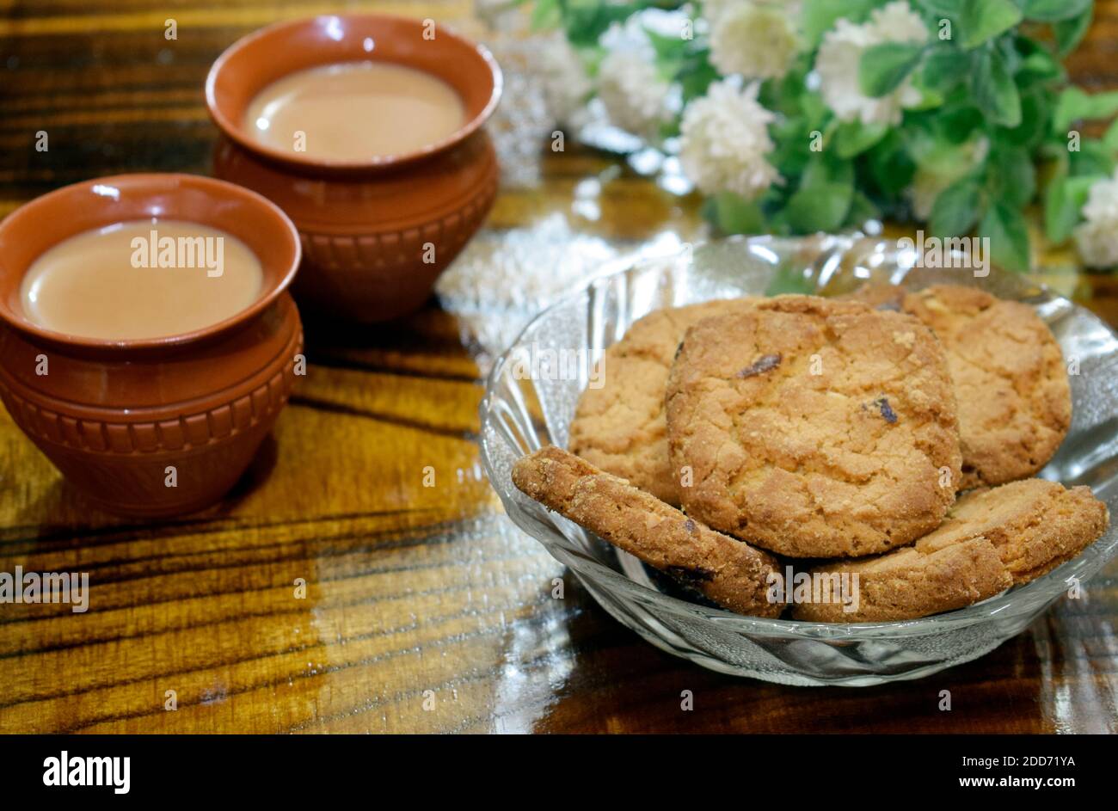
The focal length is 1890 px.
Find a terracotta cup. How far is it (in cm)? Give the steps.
Location: (373, 196)
Opposite edges: (297, 21), (425, 298)
Size in the image = sqrt((425 - 297)^2 + (298 - 21)^2) = 305 px
True size ≈ 8.0 cm
Depth = focal length * true size / size in the image = 1890 * 8.0 / 305 = 49.6 cm
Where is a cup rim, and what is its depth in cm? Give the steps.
Location: (347, 163)
Opposite edges: (205, 99), (499, 101)
Size in the image = sqrt((499 - 205)^2 + (101 - 99)^2) = 294 px
True size ≈ 7.5 cm
Depth = focal length * true size / size in the image = 1890 * 7.5 / 294 = 48.2 cm
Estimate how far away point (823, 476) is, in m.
0.41
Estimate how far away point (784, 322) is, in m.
0.44
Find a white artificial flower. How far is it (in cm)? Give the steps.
Location: (727, 141)
Opposite edges: (720, 82), (734, 193)
Size in the image = sqrt((734 - 720)^2 + (193 - 82)^2) = 112 px
True size ≈ 3.1 cm
Depth = focal length * true size / size in the image = 1890 * 3.1 / 112 = 52.3 cm
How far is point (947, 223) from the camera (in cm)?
52.6
